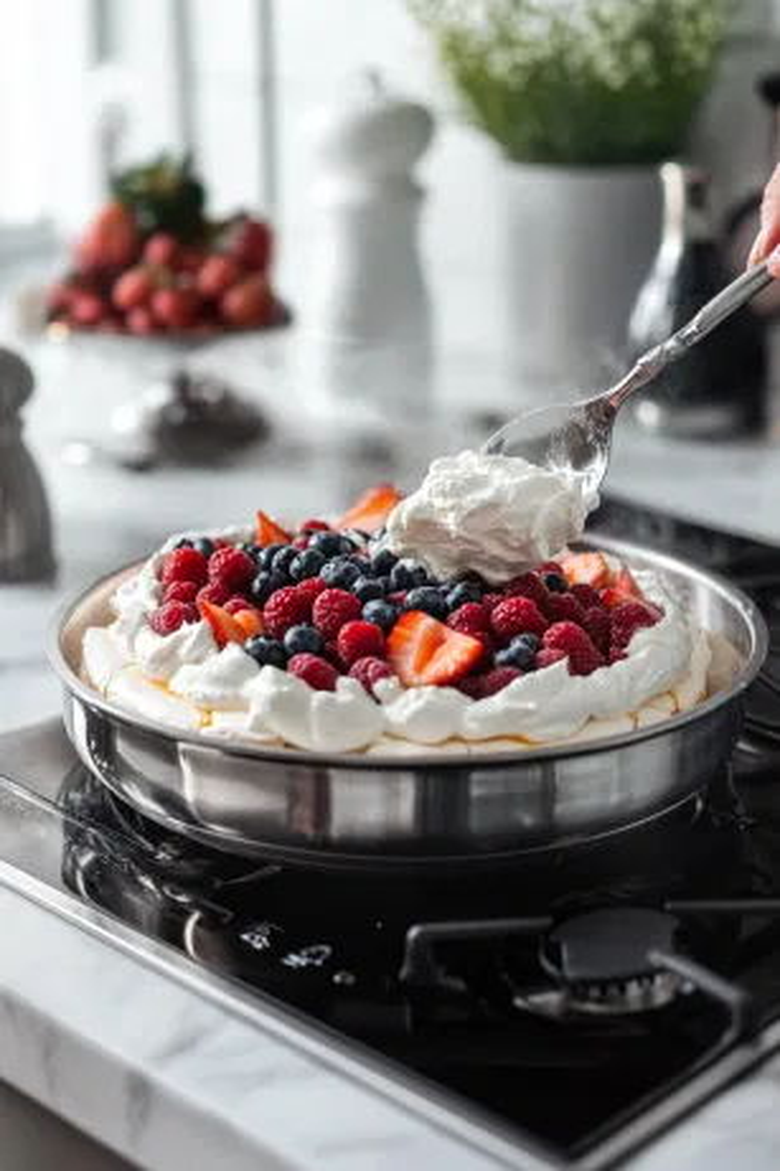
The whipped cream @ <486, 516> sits 1.23m from the camera.
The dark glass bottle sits 1.70m from the camera.
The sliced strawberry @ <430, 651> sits 1.19m from the camera.
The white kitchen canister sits 1.84m from the camera.
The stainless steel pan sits 1.12m from the camera.
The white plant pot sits 1.81m from the camera.
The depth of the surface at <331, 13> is 2.04m.
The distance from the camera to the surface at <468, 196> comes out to 2.02m.
